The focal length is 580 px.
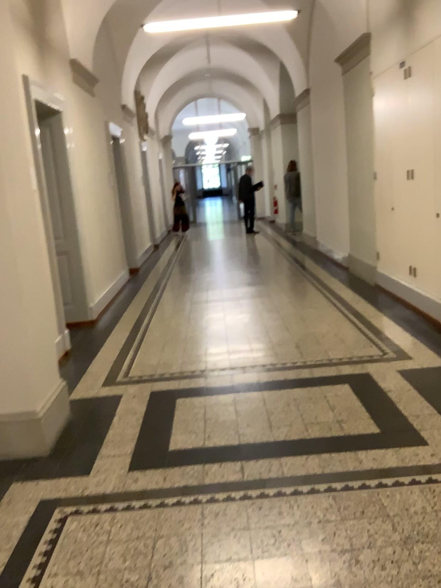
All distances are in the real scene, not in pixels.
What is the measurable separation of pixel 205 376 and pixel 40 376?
146 centimetres

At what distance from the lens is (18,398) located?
132 inches

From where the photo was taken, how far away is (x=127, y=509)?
274cm

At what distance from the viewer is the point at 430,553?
7.37ft

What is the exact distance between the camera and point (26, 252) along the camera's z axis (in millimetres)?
3427

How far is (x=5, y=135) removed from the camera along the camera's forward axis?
10.8ft

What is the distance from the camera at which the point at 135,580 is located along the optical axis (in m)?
2.24

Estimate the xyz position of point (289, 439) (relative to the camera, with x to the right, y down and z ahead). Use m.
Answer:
(0.39, 0.82, 3.31)

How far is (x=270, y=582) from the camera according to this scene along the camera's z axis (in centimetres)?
216

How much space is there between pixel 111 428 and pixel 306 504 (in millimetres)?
1493

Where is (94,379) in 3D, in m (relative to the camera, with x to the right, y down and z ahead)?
(-0.99, 0.67, 4.62)

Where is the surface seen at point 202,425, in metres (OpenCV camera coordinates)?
(-0.11, 0.81, 3.60)

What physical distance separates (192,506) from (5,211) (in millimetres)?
1880

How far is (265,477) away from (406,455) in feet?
2.43

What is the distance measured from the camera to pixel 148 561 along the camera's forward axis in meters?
2.35

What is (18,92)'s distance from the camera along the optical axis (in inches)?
137

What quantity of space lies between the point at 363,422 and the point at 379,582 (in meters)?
1.39
